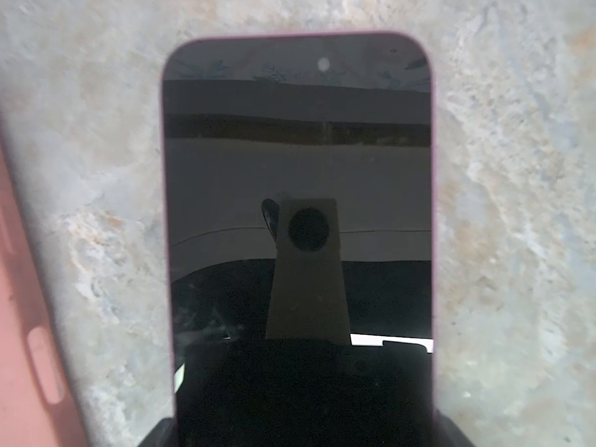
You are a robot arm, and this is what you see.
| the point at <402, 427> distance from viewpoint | 9 cm |
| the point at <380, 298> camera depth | 9 cm |
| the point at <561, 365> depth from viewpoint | 9 cm |
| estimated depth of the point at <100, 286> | 11 cm |
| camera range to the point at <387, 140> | 9 cm |
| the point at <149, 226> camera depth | 10 cm |
